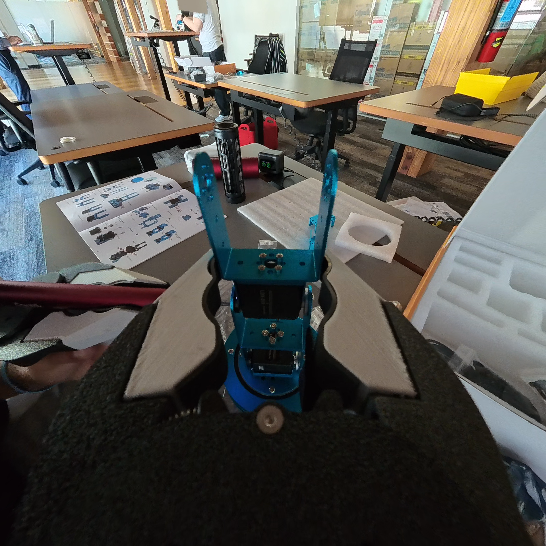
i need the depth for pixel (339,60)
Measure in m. 2.169
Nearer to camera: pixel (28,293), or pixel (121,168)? pixel (28,293)
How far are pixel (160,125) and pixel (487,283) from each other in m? 1.406
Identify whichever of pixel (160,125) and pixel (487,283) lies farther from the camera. pixel (160,125)
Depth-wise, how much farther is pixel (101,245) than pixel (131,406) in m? 0.458
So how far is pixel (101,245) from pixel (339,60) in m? 2.749
